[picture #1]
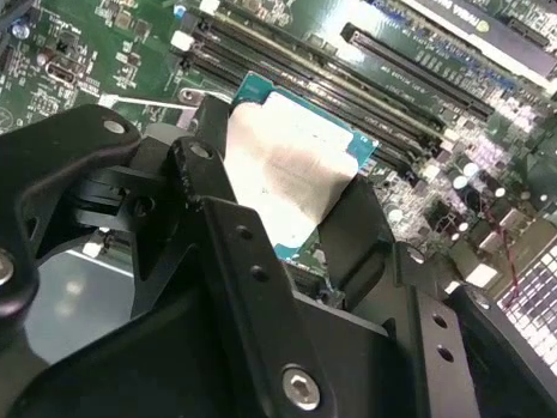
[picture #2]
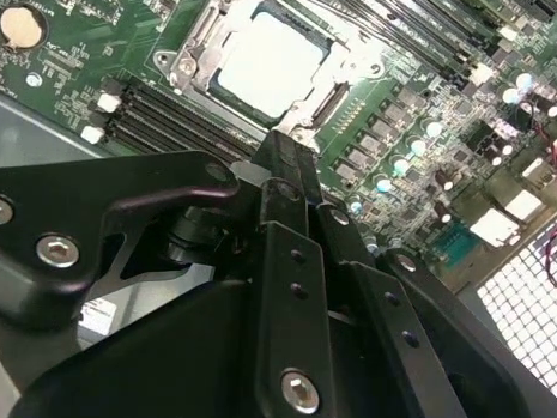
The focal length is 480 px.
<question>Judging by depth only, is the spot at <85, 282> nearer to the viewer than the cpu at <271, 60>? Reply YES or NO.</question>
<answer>YES</answer>
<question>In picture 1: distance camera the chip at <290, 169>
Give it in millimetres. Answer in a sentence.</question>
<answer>The range from the camera to the chip at <290, 169> is 144 millimeters.</answer>
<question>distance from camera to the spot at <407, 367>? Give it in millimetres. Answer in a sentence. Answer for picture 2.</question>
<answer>The spot at <407, 367> is at a depth of 78 millimeters.</answer>
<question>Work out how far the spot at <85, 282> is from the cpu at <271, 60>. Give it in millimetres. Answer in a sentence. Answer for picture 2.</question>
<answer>The estimated distance from the cpu at <271, 60> to the spot at <85, 282> is 189 millimeters.</answer>
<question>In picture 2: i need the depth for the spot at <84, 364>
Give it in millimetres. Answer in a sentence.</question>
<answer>The spot at <84, 364> has a depth from the camera of 61 millimeters.</answer>
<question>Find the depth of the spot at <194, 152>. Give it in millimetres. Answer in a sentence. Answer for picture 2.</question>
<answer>Looking through the camera, the spot at <194, 152> is about 113 millimeters away.</answer>
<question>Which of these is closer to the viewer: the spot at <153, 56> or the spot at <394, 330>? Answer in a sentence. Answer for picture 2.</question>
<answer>Comparing the spot at <153, 56> and the spot at <394, 330>, the smaller distance from the camera belongs to the spot at <394, 330>.</answer>
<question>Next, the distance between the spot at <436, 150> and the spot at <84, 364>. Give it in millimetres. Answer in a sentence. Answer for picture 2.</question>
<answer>A string stretched from the spot at <436, 150> to the spot at <84, 364> would measure 249 millimeters.</answer>
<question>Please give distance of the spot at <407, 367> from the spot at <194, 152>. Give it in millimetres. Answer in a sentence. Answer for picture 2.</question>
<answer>The 3D distance between the spot at <407, 367> and the spot at <194, 152> comes to 66 millimeters.</answer>
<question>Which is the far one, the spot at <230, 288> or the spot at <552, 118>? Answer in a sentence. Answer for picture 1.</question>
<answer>Of the spot at <230, 288> and the spot at <552, 118>, the one with the larger depth is the spot at <552, 118>.</answer>
